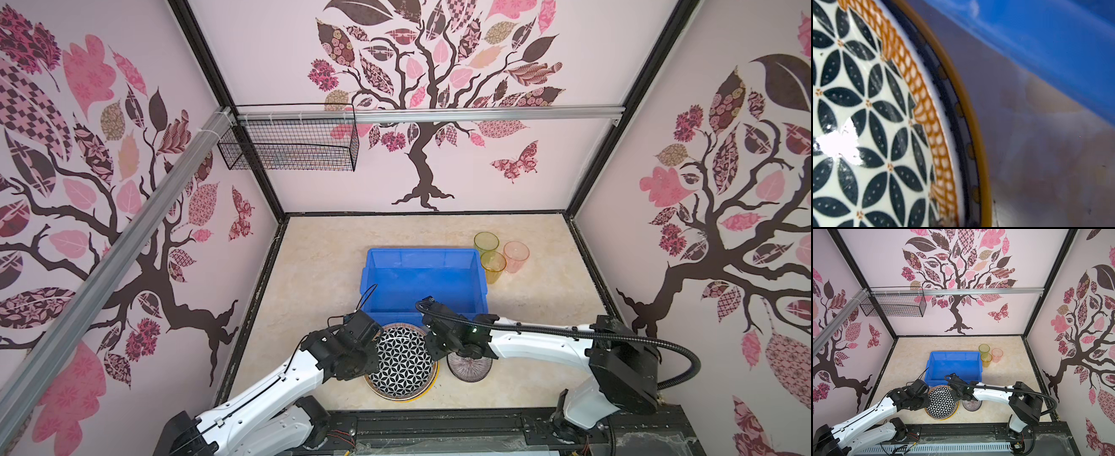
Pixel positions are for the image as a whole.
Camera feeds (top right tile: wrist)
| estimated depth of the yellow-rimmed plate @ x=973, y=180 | 10 cm |
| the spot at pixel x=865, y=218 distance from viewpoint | 14 cm |
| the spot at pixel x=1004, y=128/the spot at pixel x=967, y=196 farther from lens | the spot at pixel x=1004, y=128 |
